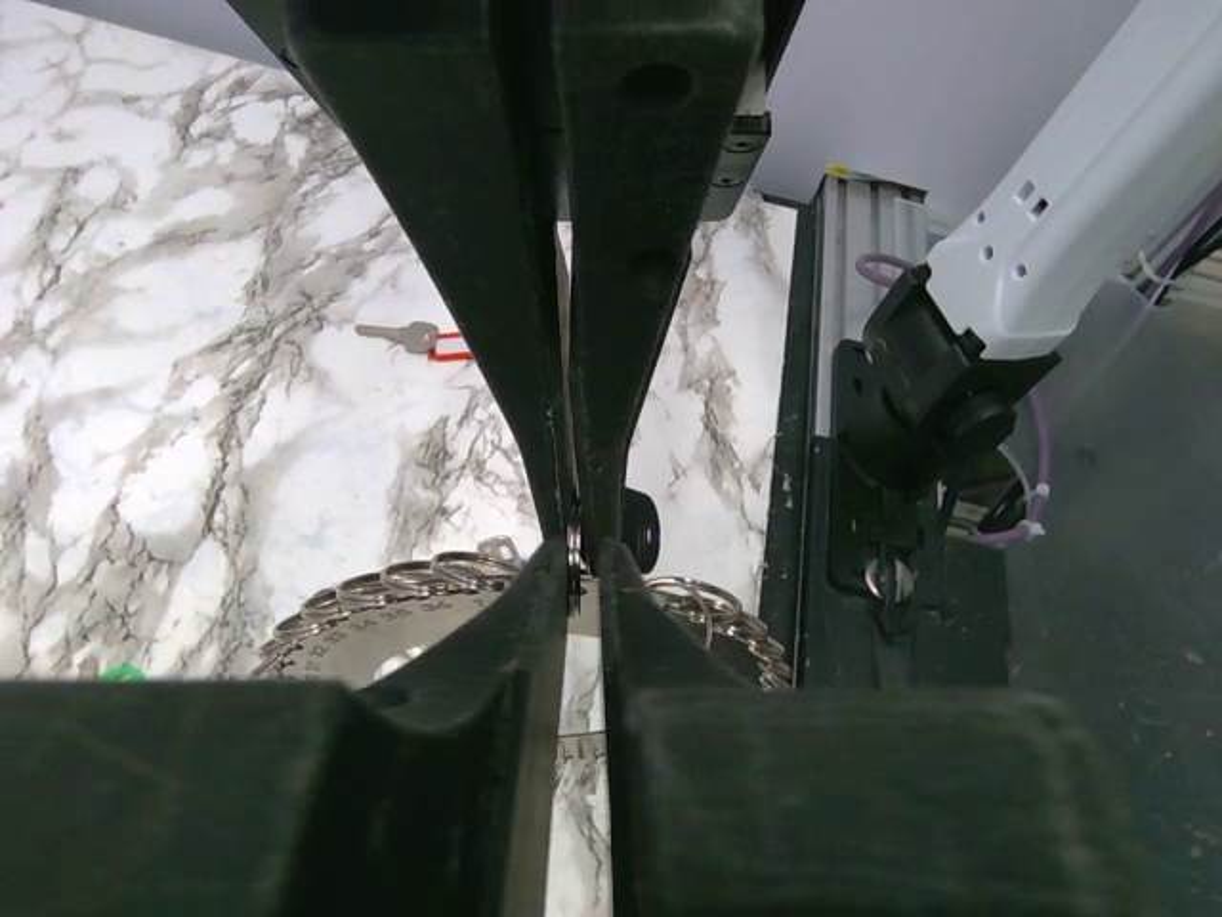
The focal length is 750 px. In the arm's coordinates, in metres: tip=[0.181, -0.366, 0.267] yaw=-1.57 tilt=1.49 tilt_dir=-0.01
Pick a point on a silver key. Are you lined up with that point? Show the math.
Silver key: pixel (417, 339)
Spot straight below the gripper: (522, 808)
Error right in the image ≈ -0.088 m
Error up in the image ≈ 0.278 m
Image right, in the arm's axes = (cos(yaw), sin(yaw)) = (cos(-1.57), sin(-1.57)) = (0.001, -1.000)
Image up, in the arm's axes = (-sin(yaw), cos(yaw)) = (1.000, 0.001)
Move = error right × image right + error up × image up = -0.088 × (0.001, -1.000) + 0.278 × (1.000, 0.001) = (0.278, 0.088) m
Target = tip + move = (0.181, -0.366) + (0.278, 0.088) = (0.459, -0.278) m
Distance to move = √(0.278² + 0.088²) = 0.292 m
Lined up (within 0.02 m)? 0.292 ≥ 0.02, so no
